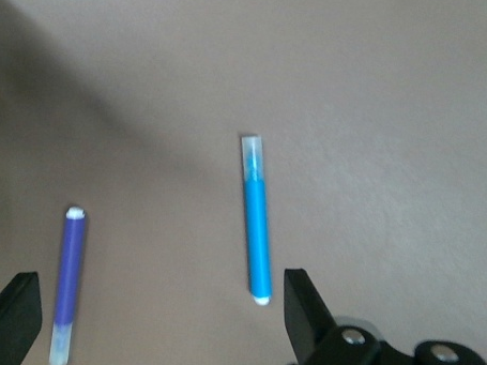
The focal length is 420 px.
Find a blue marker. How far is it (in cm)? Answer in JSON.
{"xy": [255, 222], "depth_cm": 32.5}
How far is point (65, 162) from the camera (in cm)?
34.8
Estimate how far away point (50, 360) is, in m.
0.344
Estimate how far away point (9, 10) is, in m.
0.350
